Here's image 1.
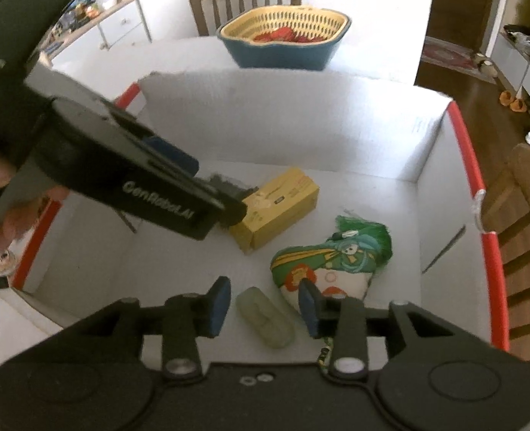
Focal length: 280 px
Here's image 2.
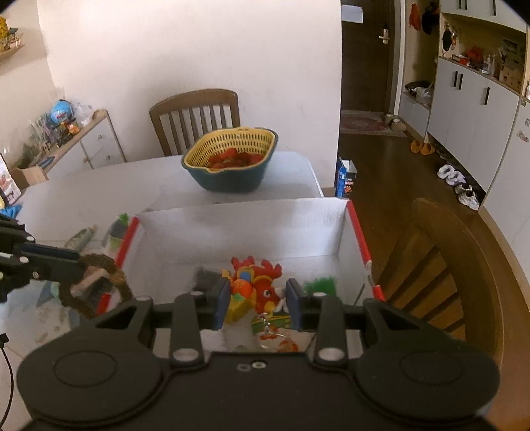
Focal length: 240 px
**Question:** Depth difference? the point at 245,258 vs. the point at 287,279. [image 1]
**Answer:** approx. 4.5 cm

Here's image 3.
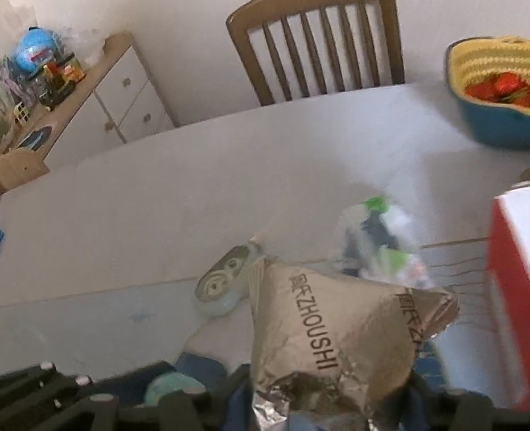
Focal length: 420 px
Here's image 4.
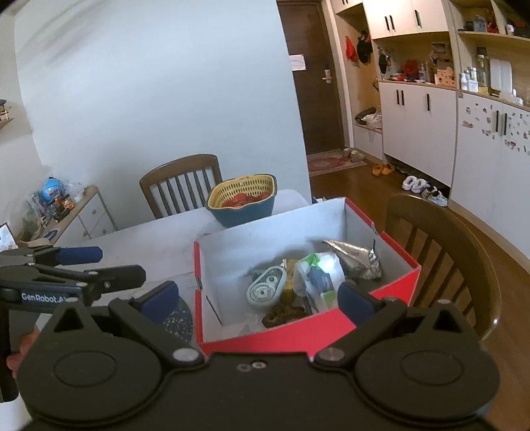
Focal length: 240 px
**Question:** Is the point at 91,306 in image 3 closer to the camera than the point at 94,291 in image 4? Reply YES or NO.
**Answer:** NO

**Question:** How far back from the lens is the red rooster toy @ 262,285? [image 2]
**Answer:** approx. 15.0 cm

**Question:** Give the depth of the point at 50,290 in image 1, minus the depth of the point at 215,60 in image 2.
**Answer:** -83.7 cm

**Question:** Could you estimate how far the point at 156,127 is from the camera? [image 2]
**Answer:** approx. 112.4 cm

